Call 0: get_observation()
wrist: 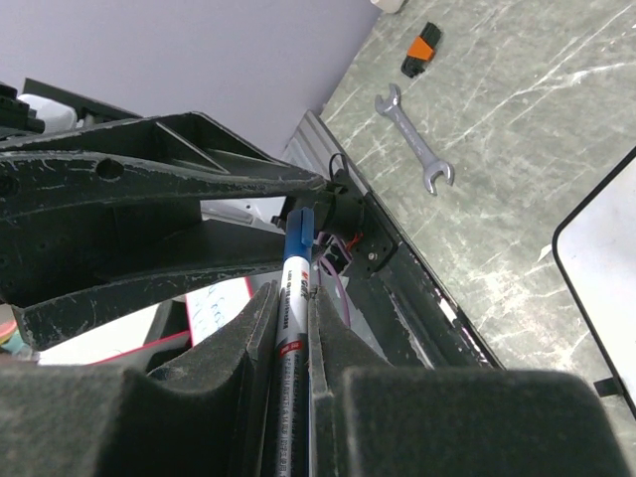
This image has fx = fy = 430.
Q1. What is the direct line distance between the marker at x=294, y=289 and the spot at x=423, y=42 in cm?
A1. The 3D distance between the marker at x=294, y=289 and the spot at x=423, y=42 comes to 59.5 cm.

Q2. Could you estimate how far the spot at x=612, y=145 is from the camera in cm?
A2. The range from the camera to the spot at x=612, y=145 is 40.9 cm.

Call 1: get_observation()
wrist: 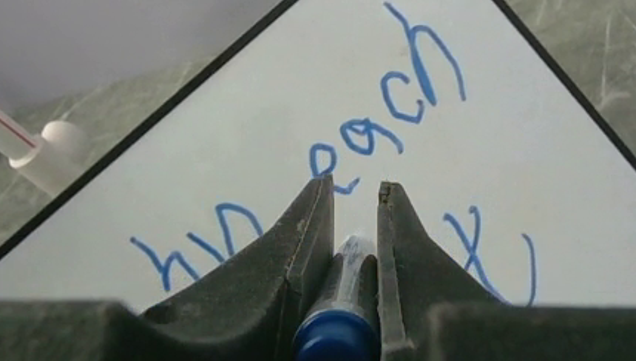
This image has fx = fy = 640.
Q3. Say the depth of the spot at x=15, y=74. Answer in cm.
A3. The z-distance from the camera to the spot at x=15, y=74 is 94.8 cm.

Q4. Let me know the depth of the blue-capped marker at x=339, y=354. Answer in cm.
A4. Along the camera's viewing axis, the blue-capped marker at x=339, y=354 is 8.7 cm out.

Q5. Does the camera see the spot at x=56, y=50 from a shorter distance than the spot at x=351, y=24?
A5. no

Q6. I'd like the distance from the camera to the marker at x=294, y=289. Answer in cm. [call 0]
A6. The distance from the camera to the marker at x=294, y=289 is 13.6 cm.

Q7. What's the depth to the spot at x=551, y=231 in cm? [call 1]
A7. The distance from the camera to the spot at x=551, y=231 is 37.9 cm.

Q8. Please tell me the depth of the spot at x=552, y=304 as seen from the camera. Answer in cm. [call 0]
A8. In camera coordinates, the spot at x=552, y=304 has a depth of 42.6 cm.

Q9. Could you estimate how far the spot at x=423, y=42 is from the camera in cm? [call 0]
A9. The range from the camera to the spot at x=423, y=42 is 62.4 cm.

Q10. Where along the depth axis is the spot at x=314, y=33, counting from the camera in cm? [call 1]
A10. The camera sees the spot at x=314, y=33 at a depth of 35.6 cm.

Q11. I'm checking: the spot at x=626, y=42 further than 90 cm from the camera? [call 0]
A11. no

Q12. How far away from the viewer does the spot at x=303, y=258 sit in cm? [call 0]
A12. Measured from the camera, the spot at x=303, y=258 is 15.8 cm away.

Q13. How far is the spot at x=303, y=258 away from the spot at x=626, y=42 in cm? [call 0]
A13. The distance separating the spot at x=303, y=258 and the spot at x=626, y=42 is roughly 44.5 cm.

